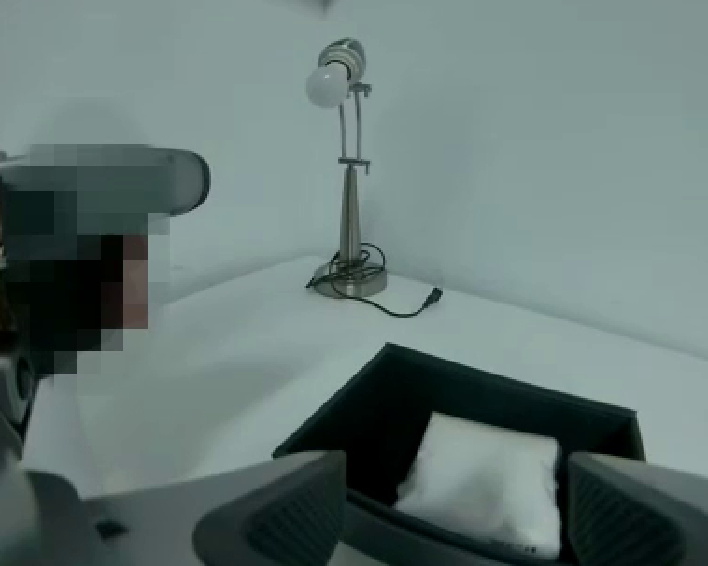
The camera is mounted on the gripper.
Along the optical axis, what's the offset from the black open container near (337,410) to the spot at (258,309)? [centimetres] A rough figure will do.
Just about 36cm.
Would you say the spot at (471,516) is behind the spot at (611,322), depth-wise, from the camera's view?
No.
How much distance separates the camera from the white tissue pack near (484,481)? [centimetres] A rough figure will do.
I'd estimate 13cm.
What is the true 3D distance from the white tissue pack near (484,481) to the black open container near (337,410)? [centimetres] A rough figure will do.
Just about 10cm.
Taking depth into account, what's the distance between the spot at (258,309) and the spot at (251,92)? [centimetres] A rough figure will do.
approx 51cm
